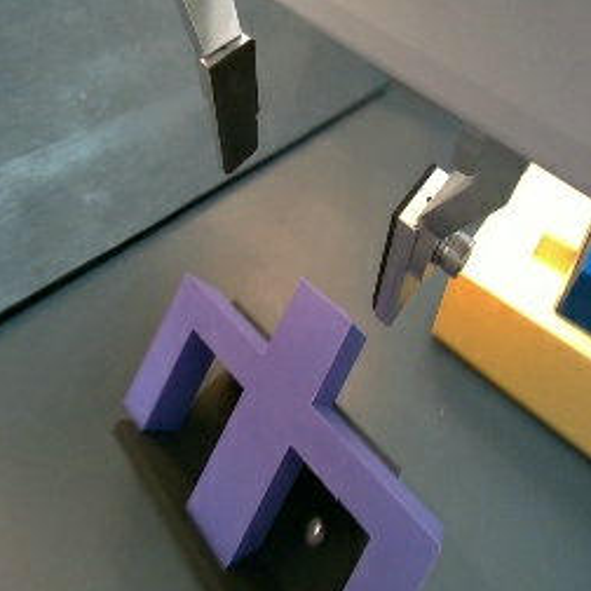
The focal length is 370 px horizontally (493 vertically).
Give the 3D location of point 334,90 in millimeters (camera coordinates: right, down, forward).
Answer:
(51, -203, 482)

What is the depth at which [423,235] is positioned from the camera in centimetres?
11.0

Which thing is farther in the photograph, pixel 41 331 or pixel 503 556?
pixel 41 331

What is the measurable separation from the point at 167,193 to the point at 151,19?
13.4 cm

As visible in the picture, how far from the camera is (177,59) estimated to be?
364 millimetres

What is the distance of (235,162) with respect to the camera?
165mm

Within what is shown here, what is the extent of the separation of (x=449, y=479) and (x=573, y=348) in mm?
92

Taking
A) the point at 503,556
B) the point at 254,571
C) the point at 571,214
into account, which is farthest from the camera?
the point at 571,214

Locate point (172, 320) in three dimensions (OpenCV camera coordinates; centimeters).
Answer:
(-6.8, 1.0, 20.1)

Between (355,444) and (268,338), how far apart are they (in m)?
0.076

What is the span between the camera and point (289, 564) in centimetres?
18.6

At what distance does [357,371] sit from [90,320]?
205 millimetres

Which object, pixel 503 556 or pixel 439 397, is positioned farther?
pixel 439 397

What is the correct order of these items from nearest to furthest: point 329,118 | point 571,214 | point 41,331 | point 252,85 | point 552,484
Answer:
1. point 252,85
2. point 552,484
3. point 41,331
4. point 571,214
5. point 329,118

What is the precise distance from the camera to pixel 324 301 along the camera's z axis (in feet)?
0.545

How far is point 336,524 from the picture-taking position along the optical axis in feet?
0.649

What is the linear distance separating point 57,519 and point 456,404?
0.250m

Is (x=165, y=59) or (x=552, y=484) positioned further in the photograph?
(x=165, y=59)

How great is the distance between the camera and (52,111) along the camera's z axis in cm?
29.8

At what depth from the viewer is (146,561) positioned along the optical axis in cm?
18.9

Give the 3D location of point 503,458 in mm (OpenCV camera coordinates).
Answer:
(131, 77, 232)

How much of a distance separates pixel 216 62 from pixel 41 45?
26.5cm

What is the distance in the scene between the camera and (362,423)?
0.790ft
